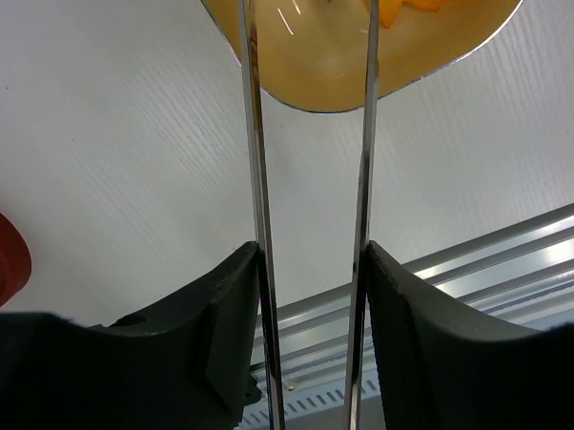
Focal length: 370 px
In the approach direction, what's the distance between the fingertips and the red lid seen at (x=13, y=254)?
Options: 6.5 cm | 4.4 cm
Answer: 6.5 cm
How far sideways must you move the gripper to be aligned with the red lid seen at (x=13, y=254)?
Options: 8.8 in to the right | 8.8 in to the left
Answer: 8.8 in to the left
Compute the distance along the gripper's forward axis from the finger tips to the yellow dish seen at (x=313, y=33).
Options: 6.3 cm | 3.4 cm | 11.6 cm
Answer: 11.6 cm
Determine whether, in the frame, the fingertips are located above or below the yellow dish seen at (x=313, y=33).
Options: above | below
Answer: below
